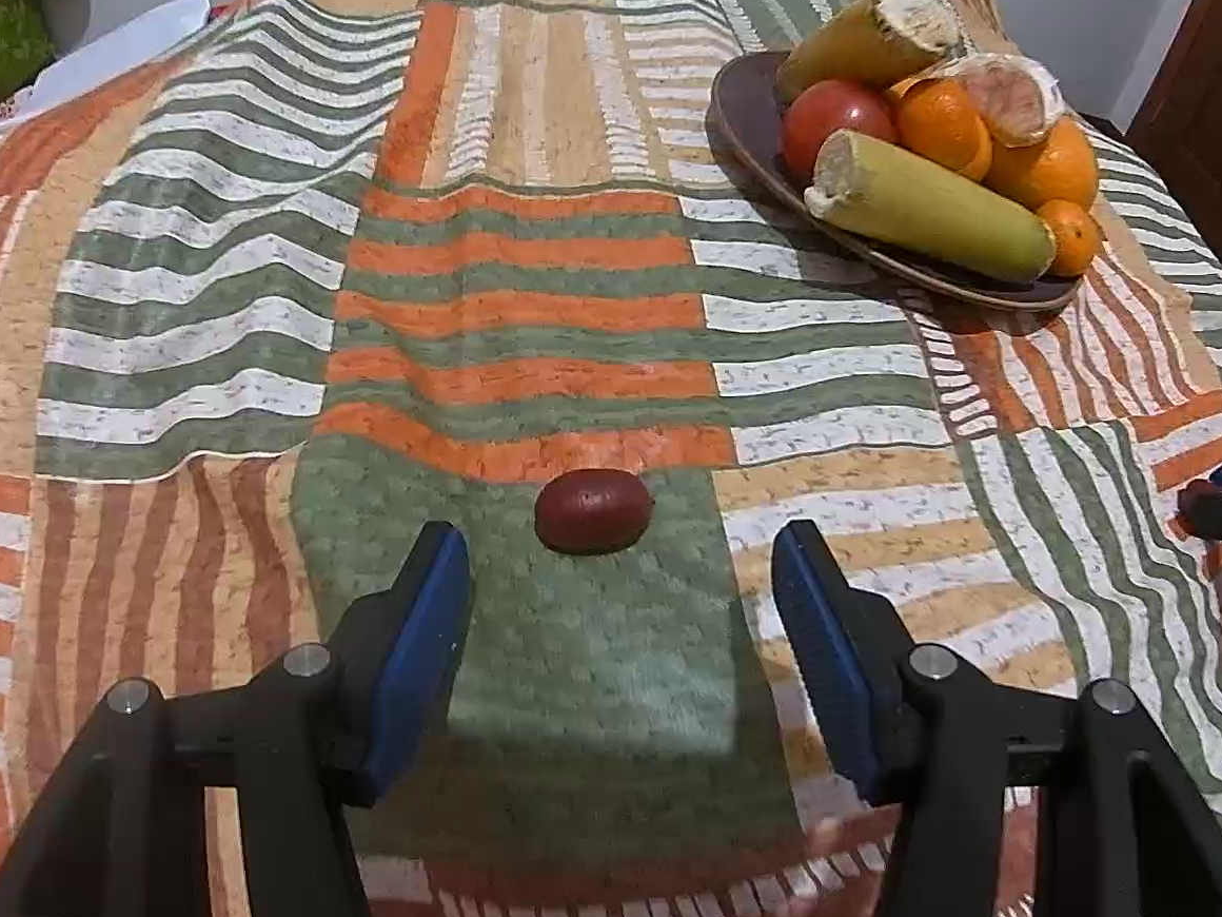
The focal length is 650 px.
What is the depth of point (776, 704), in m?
0.128
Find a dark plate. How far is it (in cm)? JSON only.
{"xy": [741, 96], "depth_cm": 27.2}
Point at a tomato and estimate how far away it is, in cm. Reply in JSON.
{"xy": [829, 105], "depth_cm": 22.3}
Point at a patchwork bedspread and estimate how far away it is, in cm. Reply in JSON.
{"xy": [419, 239], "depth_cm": 20.6}
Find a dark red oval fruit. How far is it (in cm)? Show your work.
Pixel: (589, 510)
Edges: (535, 511), (651, 511)
Apparent span = 651 - 535 = 116 px
True span ≈ 2.8 cm
Distance = focal length × true span / apparent span = 650 × 2.8 / 116 = 15.7 cm
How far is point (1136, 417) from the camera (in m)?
0.214
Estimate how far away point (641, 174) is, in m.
0.239
